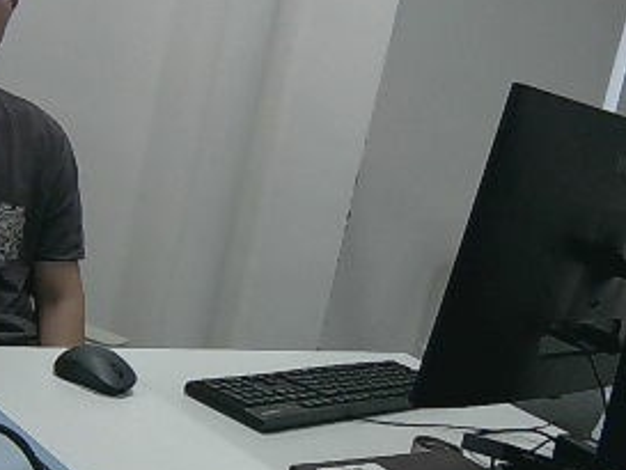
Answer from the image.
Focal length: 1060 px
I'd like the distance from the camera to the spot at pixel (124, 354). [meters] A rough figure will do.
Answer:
approx. 1.43 m
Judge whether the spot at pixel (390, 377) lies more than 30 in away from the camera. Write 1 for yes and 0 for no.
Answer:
1
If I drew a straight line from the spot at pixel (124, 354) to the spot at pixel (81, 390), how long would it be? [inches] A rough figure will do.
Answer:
approx. 7 in
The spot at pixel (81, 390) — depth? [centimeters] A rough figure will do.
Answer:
approx. 124 cm
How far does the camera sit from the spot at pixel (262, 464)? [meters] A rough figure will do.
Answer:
approx. 1.14 m
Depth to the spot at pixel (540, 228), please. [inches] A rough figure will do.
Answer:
approx. 41 in
